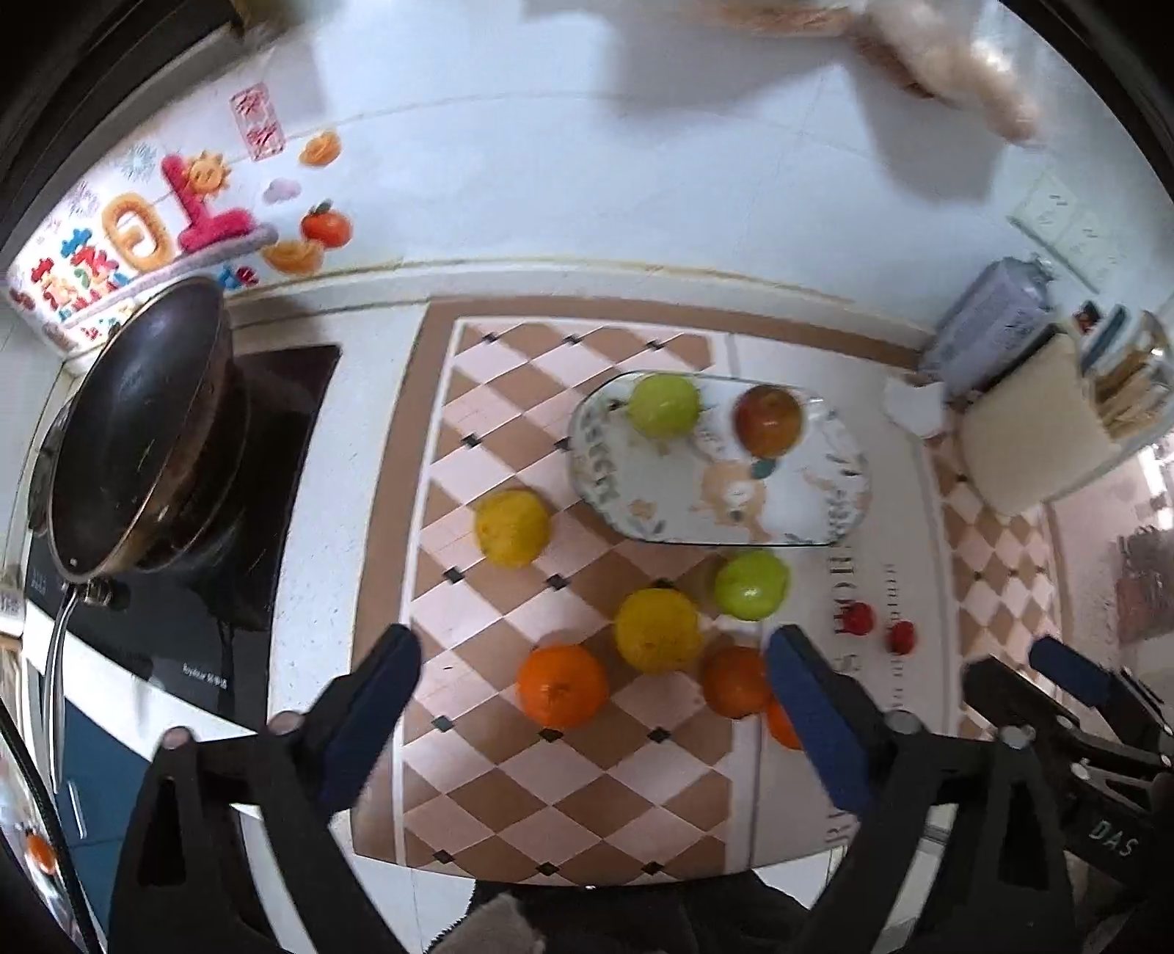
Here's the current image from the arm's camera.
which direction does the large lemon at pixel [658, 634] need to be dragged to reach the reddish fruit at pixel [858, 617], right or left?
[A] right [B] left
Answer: [A] right
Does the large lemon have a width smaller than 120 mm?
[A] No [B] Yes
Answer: [B] Yes
